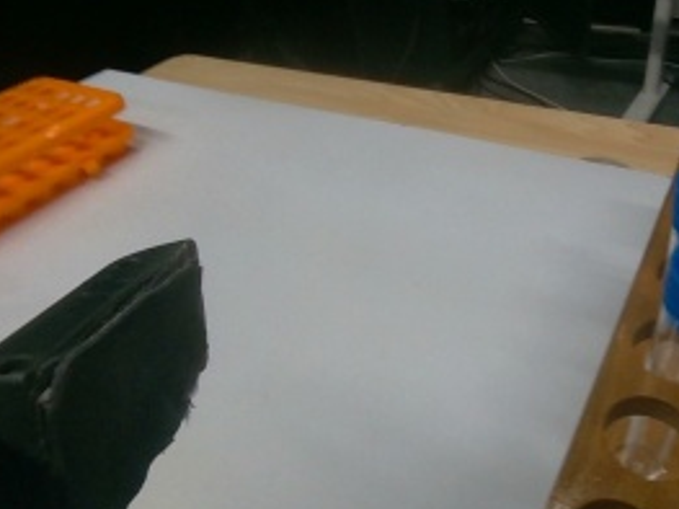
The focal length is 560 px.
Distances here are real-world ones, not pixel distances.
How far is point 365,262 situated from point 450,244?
51mm

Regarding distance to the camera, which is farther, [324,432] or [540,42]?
[540,42]

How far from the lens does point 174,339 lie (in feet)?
0.270

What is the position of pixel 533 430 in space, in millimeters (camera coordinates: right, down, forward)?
(81, 73, 227)

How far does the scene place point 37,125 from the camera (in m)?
0.452

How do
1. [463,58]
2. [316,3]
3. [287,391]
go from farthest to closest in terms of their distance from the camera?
[463,58], [316,3], [287,391]

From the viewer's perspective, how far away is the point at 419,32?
1524 mm

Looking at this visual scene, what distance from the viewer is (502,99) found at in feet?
5.672

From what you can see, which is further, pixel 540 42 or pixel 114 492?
pixel 540 42

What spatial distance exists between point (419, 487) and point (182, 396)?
0.163 metres

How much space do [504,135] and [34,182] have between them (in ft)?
1.175

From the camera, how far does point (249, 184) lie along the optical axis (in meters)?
0.418

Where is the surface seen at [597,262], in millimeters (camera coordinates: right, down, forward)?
(140, 4, 288)

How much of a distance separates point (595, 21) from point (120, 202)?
2026mm

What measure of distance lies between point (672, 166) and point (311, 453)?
31.0cm

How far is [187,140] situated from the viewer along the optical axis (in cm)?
49.2

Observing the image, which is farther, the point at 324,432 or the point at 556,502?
the point at 324,432

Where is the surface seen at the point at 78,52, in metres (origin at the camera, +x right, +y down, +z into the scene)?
(-0.533, -0.419, 1.220)

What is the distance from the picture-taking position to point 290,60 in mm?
1695

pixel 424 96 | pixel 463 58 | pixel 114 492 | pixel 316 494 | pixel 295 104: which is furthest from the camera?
pixel 463 58

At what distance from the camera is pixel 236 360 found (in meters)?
0.294

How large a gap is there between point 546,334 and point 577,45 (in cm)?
159.9

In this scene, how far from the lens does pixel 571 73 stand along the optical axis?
5.808 feet
